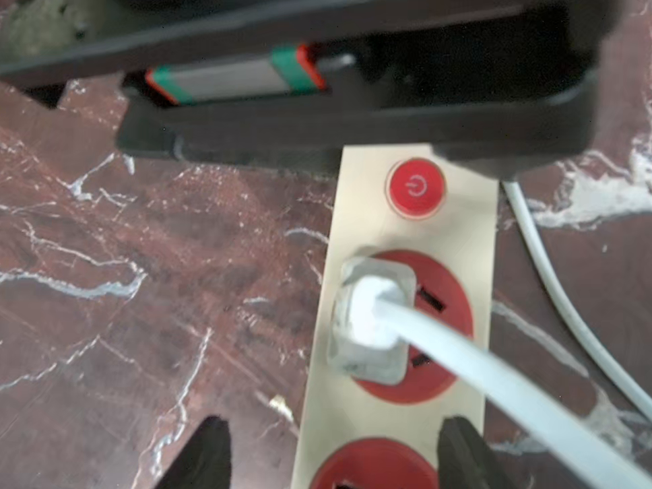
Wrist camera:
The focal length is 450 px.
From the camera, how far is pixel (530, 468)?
5.6 in.
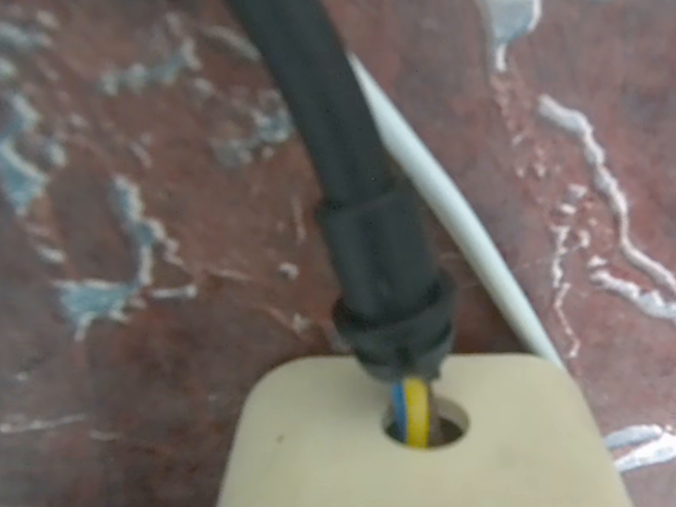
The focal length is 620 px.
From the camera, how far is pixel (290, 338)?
3.2 in.
